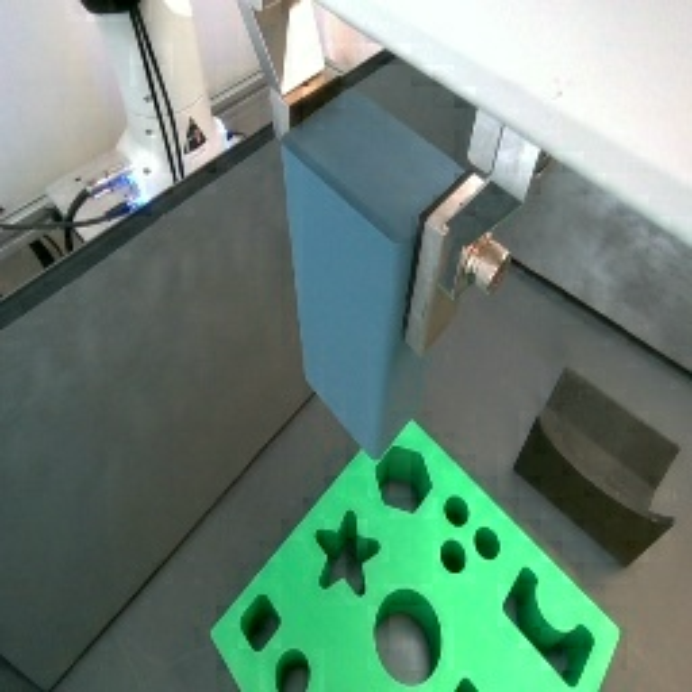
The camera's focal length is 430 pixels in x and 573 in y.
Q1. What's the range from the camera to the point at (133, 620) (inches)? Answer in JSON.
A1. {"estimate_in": 15.1}

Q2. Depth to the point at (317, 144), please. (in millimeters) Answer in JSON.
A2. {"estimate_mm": 130}

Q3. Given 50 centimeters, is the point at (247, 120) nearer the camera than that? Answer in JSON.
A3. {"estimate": false}

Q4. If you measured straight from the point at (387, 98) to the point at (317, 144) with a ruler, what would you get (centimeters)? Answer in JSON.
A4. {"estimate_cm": 48.4}

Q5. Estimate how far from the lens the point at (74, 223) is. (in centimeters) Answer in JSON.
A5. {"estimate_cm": 60.4}

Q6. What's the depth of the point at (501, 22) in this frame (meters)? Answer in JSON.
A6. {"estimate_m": 0.069}

